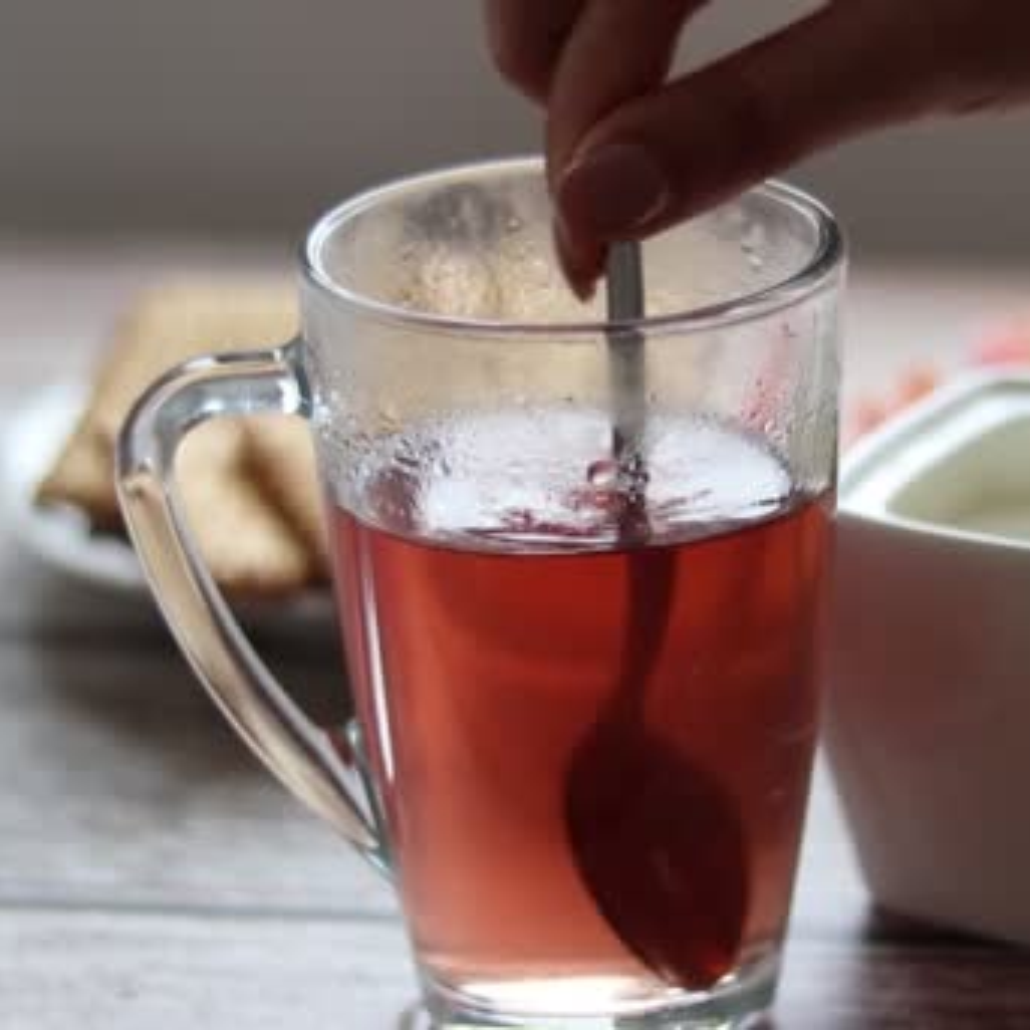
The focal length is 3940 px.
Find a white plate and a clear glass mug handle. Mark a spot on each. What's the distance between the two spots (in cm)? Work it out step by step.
White plate: pixel (76, 531), depth ≈ 80.4 cm
Clear glass mug handle: pixel (203, 594), depth ≈ 65.0 cm
Gap in the image plane ≈ 4.4 cm
Depth gap = 80.4 − 65.0 = 15.4 cm
Distance = √(gap in the image plane² + depth gap²) = √(4.4² + 15.4²) = 16.0 cm
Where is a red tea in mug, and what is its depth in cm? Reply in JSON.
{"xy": [543, 670], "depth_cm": 60.7}
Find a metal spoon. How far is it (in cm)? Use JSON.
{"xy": [636, 769], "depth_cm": 61.3}
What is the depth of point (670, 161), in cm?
57.9
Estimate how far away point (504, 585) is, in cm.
60.3
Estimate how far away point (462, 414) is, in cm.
61.1
